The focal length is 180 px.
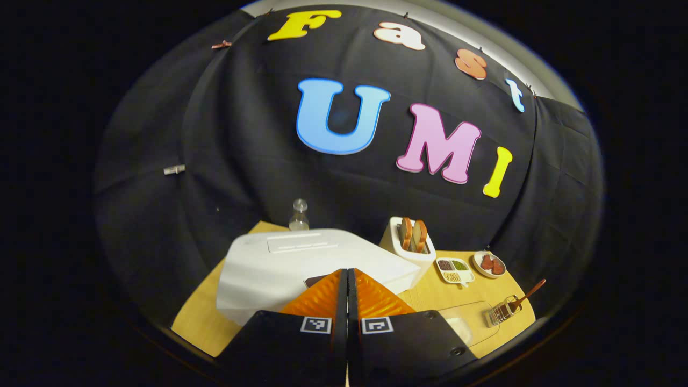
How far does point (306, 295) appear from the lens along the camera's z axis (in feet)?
0.32

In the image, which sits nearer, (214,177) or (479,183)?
(214,177)

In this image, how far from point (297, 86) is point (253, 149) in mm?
299

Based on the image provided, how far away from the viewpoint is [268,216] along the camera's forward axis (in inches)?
24.55

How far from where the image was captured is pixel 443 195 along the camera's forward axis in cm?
63.2

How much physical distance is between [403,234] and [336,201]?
0.29m

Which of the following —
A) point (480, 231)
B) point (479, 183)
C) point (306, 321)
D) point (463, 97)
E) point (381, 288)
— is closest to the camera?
point (306, 321)

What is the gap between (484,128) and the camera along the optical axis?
520 mm

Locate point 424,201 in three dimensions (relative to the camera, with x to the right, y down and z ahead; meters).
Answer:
(0.315, 0.015, 0.640)

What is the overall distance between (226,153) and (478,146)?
1.03 m

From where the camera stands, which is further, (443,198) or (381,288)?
(443,198)

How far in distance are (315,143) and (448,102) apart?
1.813 ft

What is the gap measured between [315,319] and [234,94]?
0.74m

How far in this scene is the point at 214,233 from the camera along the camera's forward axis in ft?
1.96

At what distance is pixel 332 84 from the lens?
47.2 centimetres

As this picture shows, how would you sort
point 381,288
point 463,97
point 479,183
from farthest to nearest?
point 479,183, point 463,97, point 381,288

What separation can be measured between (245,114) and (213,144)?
0.622 ft

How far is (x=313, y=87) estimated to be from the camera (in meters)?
0.47

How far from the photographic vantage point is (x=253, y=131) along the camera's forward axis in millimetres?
506

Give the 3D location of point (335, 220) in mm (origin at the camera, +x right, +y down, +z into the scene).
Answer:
(-40, 95, 650)

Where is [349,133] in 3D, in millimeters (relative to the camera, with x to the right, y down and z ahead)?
(12, -251, 547)

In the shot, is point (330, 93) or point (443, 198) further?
point (443, 198)

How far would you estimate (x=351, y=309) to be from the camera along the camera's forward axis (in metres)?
0.08
